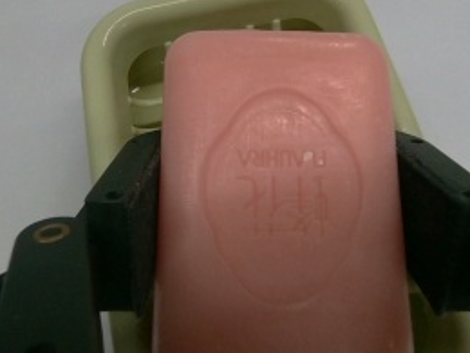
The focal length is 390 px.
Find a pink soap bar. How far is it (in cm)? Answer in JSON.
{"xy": [282, 277], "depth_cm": 6.9}
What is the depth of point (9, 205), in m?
0.128
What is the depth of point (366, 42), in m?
0.085
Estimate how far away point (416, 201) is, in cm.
7.8
